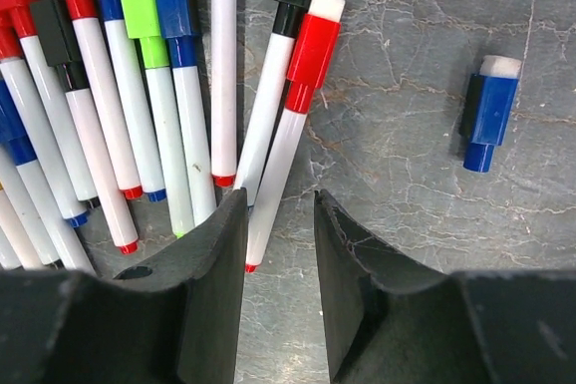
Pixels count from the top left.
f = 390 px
L/R offset from the fingertips to the loose cap: Right 7.2 centimetres.
the pen caps left/right from fingers: Right 1.2 centimetres.
the barrels forward separation from the fingertips along the gripper's pointing direction: 3.2 centimetres.
the pen caps ahead of fingertips along the tool axis: 3.3 centimetres.
TCP lateral offset to the barrels: Left 2.0 centimetres.
the loose cap offset from the jaw tips along pointing direction: 1.5 centimetres.
